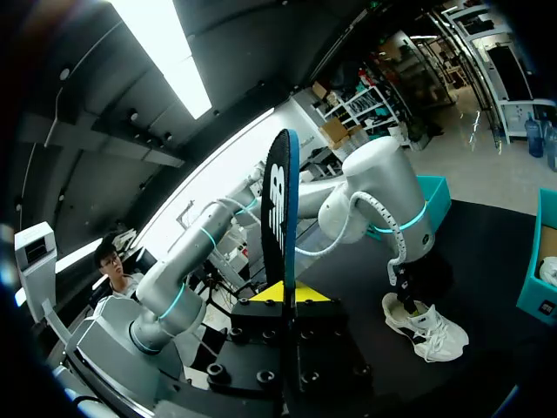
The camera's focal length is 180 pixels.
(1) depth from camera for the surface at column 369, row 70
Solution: 2.18 metres
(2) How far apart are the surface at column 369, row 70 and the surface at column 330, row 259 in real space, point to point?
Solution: 3.20 metres
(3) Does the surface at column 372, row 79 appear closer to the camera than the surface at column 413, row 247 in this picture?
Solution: No
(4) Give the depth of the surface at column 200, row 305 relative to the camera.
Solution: 0.38 metres
